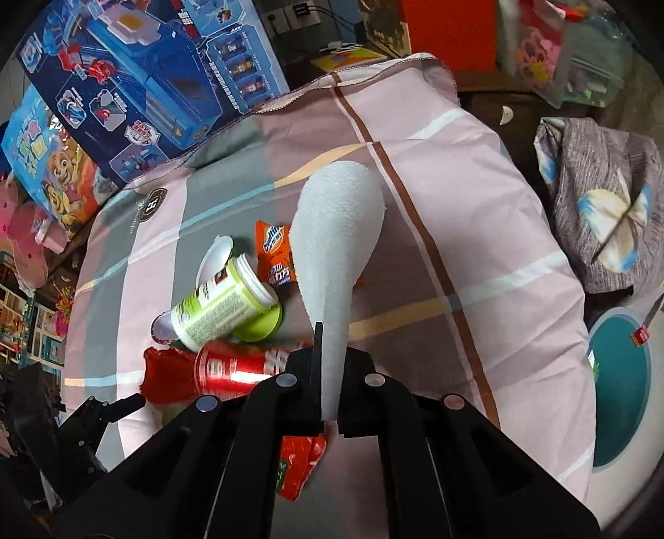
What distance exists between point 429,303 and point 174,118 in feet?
1.506

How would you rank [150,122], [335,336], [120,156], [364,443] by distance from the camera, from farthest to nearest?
[120,156], [150,122], [364,443], [335,336]

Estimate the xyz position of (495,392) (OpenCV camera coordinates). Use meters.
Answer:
(0.133, 0.099, 0.152)

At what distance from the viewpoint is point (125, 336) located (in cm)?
27.6

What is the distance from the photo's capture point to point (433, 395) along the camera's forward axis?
168 mm

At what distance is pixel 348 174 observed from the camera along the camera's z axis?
13.5cm

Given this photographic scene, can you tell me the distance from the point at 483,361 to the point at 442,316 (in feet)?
0.173

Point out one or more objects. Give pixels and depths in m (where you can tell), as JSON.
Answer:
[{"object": "white paper towel", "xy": [338, 245], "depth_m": 0.107}, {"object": "teal-lined white bin", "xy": [618, 386]}, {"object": "checked cloth", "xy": [477, 232], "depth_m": 0.212}, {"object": "orange sachet", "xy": [274, 253], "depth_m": 0.230}]

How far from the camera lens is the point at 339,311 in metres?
0.090

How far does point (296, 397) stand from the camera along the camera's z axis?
0.247 ft

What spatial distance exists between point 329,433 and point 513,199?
267 mm

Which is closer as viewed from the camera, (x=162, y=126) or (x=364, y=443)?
(x=364, y=443)

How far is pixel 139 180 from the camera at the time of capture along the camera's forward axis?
37.2cm

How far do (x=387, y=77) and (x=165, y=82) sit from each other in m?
0.342

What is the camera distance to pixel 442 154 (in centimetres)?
23.1

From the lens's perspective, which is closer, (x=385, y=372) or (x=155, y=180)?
(x=385, y=372)

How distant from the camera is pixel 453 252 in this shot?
0.215 m

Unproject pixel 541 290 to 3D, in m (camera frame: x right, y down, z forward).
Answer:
(0.191, 0.021, 0.169)
